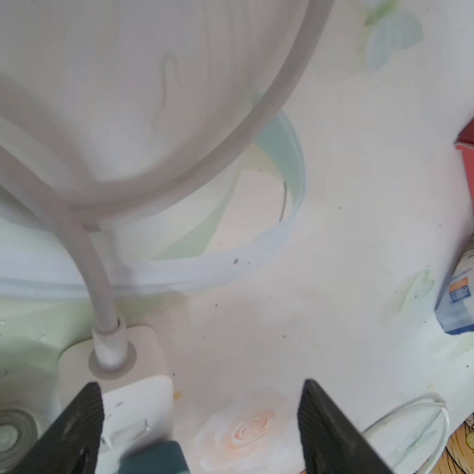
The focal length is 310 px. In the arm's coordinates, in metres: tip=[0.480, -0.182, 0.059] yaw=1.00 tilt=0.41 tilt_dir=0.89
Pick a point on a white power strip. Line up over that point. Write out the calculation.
White power strip: at (138, 390)
Where the gripper would land: (160, 299)
Gap right in the picture ≈ -0.017 m
Gap up in the picture ≈ -0.014 m
Picture right, in the arm's axes = (cos(yaw), sin(yaw)) = (cos(1.00), sin(1.00)) = (0.540, 0.841)
Picture up, in the arm's axes = (-sin(yaw), cos(yaw)) = (-0.841, 0.540)
Move = gap right × picture right + gap up × picture up = -0.017 × (0.540, 0.841) + (-0.014) × (-0.841, 0.540) = (0.003, -0.022) m
New position = tip + move = (0.480, -0.182) + (0.003, -0.022) = (0.483, -0.204) m
Distance to move = √(0.003² + (-0.022)²) = 0.022 m
Lined up before moving (within 0.02 m)? 0.022 ≥ 0.02, so no
